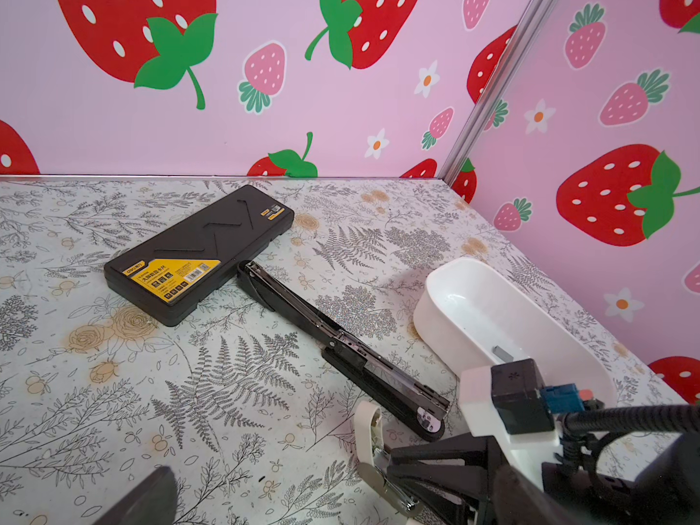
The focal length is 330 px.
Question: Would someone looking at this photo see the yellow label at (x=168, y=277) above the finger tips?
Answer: Yes

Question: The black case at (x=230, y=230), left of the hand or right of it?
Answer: Left

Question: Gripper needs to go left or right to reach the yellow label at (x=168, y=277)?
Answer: Left

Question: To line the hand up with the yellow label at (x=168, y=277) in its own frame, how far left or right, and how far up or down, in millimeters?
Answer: 175 mm left, 50 mm down

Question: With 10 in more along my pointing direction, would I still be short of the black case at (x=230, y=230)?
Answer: Yes

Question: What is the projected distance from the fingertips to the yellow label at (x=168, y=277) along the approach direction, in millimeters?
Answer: Approximately 257 mm

